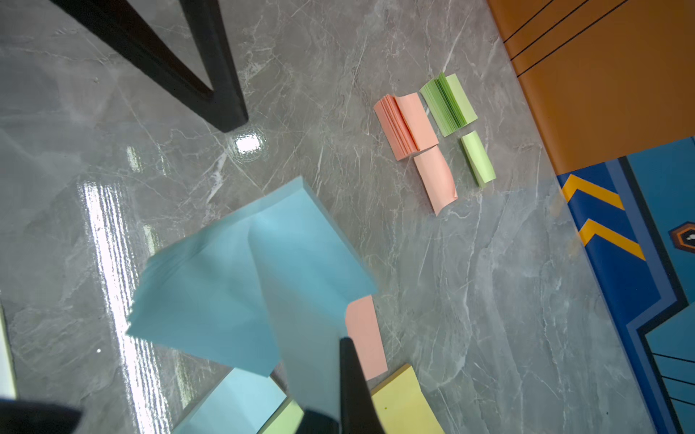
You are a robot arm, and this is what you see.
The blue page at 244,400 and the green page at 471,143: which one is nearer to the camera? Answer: the blue page
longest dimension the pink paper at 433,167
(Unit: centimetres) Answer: approximately 7.6 cm
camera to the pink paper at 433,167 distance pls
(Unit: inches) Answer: approximately 13.5 in
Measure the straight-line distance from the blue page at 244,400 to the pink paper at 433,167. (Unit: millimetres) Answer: approximately 328 mm
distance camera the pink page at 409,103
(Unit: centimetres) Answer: approximately 34.2 cm
